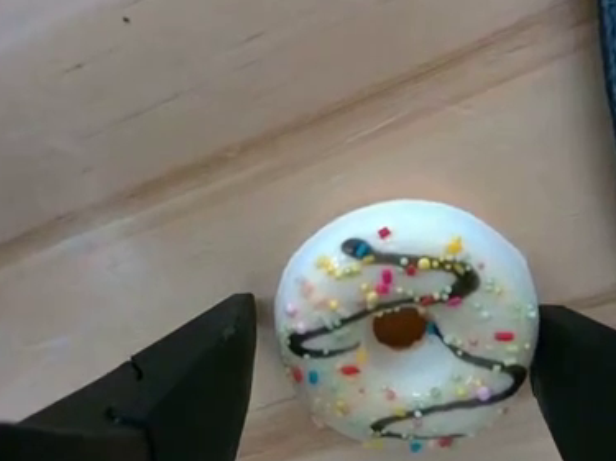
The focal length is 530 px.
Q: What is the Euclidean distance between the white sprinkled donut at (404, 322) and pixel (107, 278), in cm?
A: Approximately 6 cm.
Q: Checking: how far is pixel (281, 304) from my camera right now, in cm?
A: Approximately 9 cm.
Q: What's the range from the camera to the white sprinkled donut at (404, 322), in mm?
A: Approximately 97 mm.
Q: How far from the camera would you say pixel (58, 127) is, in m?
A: Approximately 0.10 m.
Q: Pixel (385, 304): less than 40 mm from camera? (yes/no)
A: No.
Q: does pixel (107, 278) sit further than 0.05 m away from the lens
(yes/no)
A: Yes.
